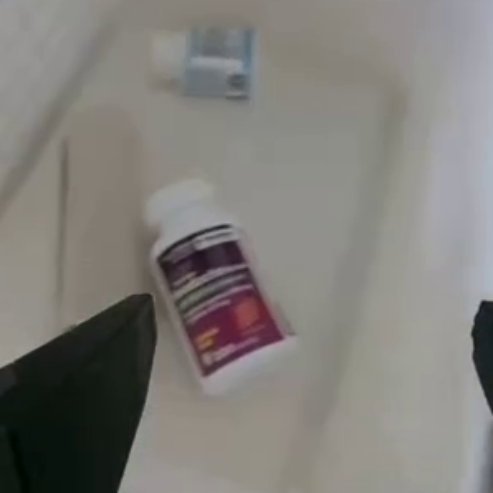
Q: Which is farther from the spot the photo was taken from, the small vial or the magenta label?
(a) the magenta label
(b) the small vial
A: b
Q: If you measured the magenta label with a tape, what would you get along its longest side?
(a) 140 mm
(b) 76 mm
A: b
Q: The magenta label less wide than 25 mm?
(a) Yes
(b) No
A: b
